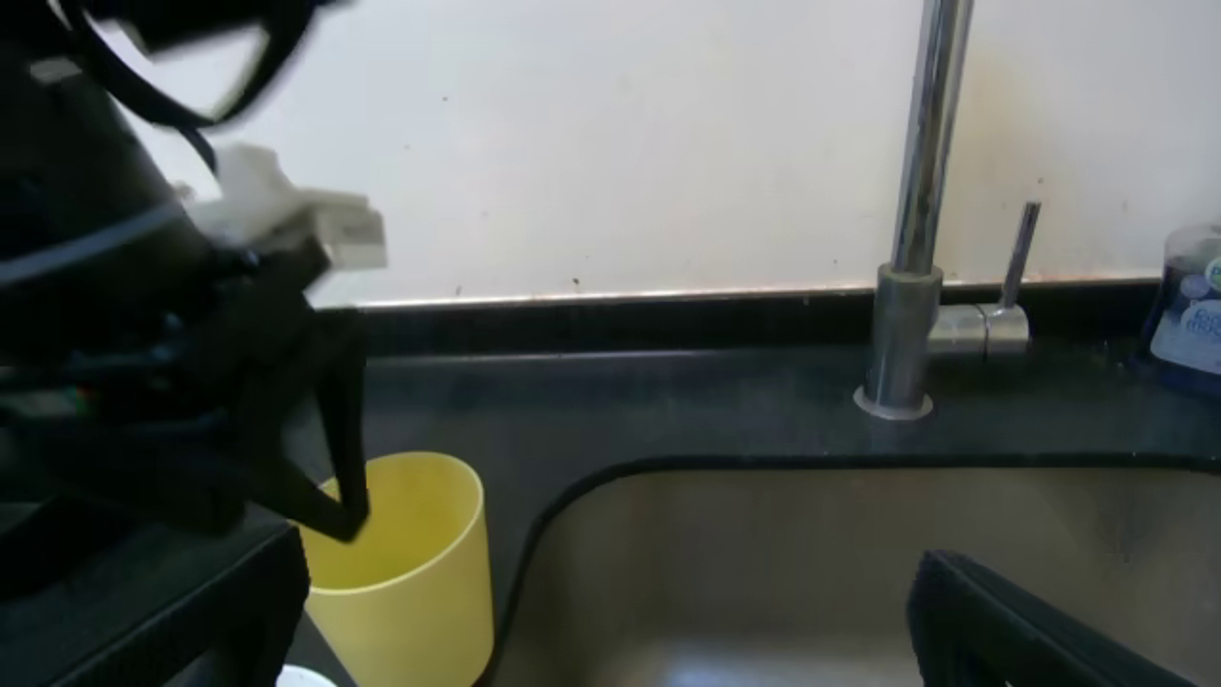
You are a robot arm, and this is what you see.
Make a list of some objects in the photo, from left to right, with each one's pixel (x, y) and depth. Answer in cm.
1. yellow cup: [407, 602], 21.1 cm
2. metal sink: [670, 579], 38.9 cm
3. metal faucet: [910, 323], 37.4 cm
4. dish soap bottle: [1181, 338], 40.8 cm

